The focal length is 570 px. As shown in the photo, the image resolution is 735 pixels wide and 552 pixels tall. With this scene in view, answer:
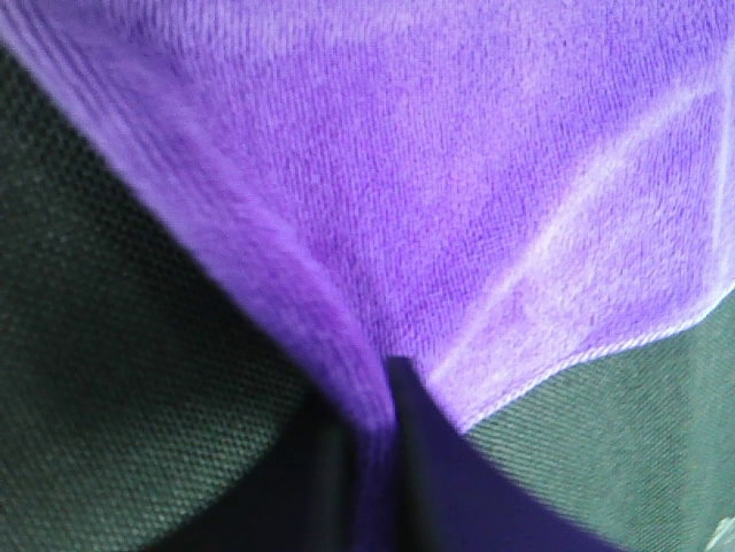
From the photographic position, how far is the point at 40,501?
0.102 meters

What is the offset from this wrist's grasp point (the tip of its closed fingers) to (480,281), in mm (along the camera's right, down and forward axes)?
(27, -25, 12)

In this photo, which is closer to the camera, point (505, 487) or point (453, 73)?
point (505, 487)

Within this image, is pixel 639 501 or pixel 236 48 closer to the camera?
pixel 236 48

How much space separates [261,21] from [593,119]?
0.276 feet

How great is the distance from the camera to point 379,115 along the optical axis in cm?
11.3

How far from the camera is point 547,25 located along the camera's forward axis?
0.416 ft

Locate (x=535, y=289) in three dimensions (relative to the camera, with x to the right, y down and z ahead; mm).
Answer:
(43, 10, 143)

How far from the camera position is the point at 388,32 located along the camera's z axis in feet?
0.358

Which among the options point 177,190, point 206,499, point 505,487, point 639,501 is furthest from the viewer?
point 639,501

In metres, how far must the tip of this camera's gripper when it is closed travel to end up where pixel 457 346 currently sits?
0.027

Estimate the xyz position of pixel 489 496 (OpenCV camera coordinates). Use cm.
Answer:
(1.5, 3.0, 7.0)

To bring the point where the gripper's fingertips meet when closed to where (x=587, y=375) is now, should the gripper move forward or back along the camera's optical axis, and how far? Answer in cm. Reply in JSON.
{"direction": "forward", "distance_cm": 5.2}

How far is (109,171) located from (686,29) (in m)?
0.139

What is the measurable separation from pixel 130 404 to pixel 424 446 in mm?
56

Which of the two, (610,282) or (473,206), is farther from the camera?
(610,282)

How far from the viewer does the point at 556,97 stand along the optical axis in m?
0.133

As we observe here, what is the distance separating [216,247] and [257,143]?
21 mm

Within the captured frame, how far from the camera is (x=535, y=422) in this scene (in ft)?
0.548

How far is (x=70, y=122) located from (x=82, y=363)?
41mm

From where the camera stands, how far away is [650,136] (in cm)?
14.8

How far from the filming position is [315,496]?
0.229ft

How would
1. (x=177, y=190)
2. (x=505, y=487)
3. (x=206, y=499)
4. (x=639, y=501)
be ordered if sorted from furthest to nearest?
(x=639, y=501)
(x=206, y=499)
(x=177, y=190)
(x=505, y=487)

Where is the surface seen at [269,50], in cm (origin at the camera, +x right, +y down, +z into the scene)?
(-1.7, -3.5, 10.0)

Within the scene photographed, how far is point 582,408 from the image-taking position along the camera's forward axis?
17.7 cm

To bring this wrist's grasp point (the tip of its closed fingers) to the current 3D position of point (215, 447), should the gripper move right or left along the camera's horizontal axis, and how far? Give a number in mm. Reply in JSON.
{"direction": "left", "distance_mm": 30}

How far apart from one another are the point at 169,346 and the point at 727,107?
0.510 ft
